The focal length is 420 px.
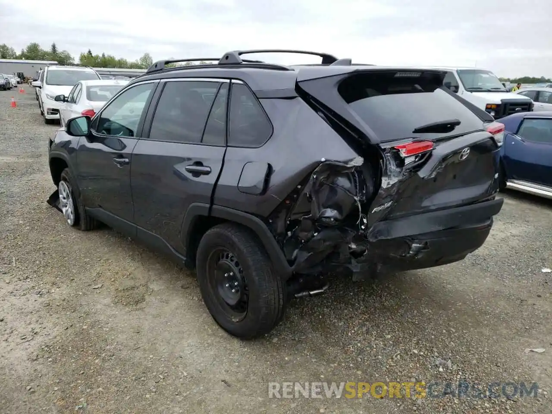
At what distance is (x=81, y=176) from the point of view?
4477 millimetres

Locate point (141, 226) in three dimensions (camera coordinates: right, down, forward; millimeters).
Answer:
(-1190, 174, 3750)

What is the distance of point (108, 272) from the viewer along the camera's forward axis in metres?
4.02

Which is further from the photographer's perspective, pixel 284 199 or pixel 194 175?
pixel 194 175

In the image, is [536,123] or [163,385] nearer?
[163,385]

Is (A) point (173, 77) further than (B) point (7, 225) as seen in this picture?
No

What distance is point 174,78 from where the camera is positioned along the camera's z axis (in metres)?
3.53

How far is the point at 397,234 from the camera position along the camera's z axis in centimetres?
252

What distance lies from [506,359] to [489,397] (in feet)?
1.47

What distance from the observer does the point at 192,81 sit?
3.36 meters

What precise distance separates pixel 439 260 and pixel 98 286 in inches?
112

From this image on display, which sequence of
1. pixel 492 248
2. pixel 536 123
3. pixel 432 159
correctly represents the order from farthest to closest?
pixel 536 123, pixel 492 248, pixel 432 159

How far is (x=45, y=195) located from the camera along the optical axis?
6410 mm

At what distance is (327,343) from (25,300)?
2.50m

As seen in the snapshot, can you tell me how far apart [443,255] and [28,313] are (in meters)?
3.13

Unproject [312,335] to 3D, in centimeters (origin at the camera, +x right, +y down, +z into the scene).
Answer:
(27, 94, 311)

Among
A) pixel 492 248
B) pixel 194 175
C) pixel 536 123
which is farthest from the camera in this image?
pixel 536 123

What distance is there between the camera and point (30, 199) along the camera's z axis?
6.20 meters

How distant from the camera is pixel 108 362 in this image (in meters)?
2.80

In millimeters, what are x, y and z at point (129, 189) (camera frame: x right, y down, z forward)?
(-1288, -154, 3723)

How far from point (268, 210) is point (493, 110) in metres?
10.3

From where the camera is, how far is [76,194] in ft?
15.5

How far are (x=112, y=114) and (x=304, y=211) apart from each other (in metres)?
2.60
